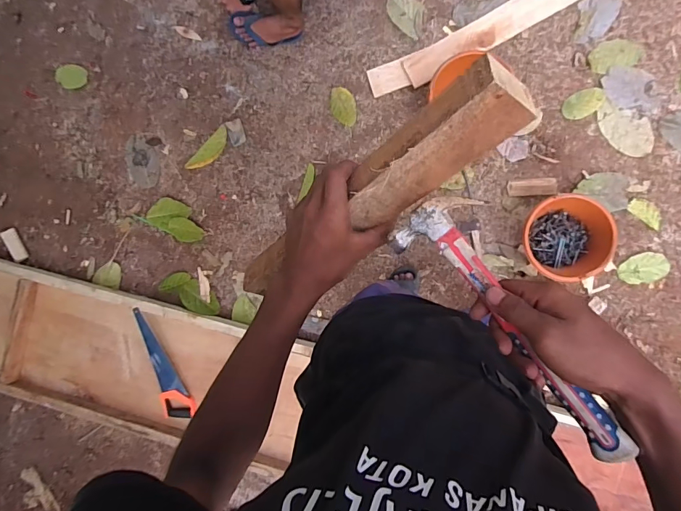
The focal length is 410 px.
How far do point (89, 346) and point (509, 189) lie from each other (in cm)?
159.8

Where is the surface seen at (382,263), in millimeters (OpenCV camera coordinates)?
(145, 29, 1416)

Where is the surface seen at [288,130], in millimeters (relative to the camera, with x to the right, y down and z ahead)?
(-185, -443, 1450)

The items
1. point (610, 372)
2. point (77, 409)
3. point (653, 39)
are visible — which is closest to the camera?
point (610, 372)

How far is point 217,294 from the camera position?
150.1cm

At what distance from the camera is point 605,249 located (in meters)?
1.18

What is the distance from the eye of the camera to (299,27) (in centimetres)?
134.9

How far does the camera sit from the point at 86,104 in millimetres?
1539

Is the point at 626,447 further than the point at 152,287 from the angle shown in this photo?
No

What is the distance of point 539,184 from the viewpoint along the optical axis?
1.31m

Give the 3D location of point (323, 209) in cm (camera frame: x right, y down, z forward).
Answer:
(-1.7, -4.6, 41.0)

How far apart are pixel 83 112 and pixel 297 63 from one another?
83.2 cm

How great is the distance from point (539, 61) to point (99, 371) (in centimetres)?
189.3

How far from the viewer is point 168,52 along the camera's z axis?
58.99 inches

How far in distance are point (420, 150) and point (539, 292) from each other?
0.16 meters

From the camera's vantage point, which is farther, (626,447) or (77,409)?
(77,409)

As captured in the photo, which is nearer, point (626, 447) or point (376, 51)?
point (626, 447)

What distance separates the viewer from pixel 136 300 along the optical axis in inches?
57.32

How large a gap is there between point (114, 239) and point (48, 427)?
2.624ft

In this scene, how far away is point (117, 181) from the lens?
1.52 m

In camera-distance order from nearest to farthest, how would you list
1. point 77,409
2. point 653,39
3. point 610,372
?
point 610,372
point 653,39
point 77,409

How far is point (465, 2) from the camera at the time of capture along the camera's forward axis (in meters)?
1.35

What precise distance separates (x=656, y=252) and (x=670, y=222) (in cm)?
10.3
